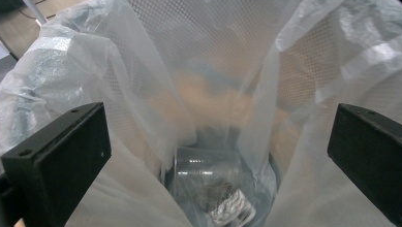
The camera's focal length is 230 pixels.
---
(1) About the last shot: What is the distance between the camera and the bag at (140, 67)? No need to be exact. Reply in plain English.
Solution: The depth of the bag at (140, 67) is 21 cm.
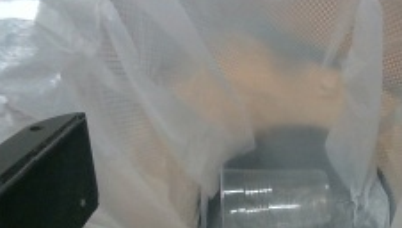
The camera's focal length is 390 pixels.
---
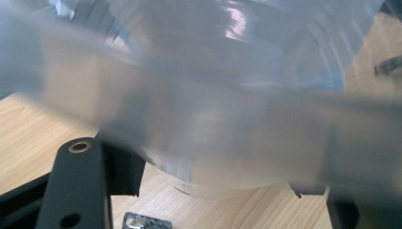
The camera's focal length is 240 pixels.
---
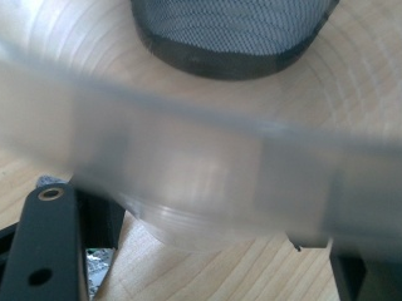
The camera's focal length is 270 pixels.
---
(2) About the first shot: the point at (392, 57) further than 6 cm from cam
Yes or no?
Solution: Yes
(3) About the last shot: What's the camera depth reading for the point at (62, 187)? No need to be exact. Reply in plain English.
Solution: From where the picture was taken, the point at (62, 187) is about 8 cm away.
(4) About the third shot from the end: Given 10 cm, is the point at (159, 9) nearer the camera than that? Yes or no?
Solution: No
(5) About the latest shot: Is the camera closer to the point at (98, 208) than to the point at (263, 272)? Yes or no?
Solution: Yes
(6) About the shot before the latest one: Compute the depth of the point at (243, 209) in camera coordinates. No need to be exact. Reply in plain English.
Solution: The photo places the point at (243, 209) at a depth of 31 cm.
